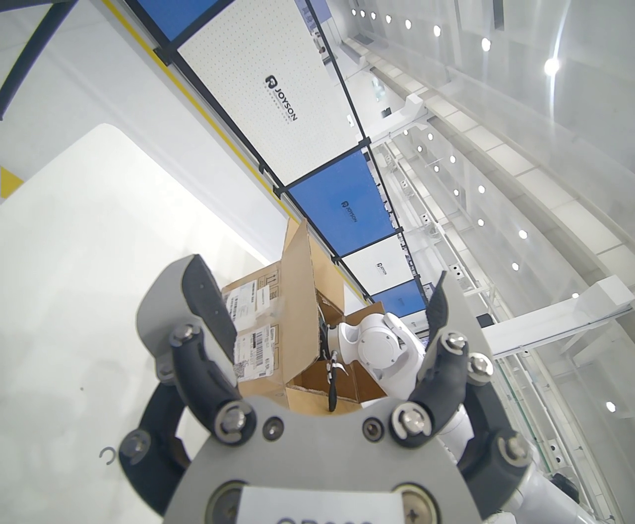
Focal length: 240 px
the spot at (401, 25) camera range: 606.7 centimetres
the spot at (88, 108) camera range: 105.3 centimetres
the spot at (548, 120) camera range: 380.1 centimetres
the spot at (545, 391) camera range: 533.6 centimetres
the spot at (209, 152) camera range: 187.7 centimetres
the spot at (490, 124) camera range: 505.0 centimetres
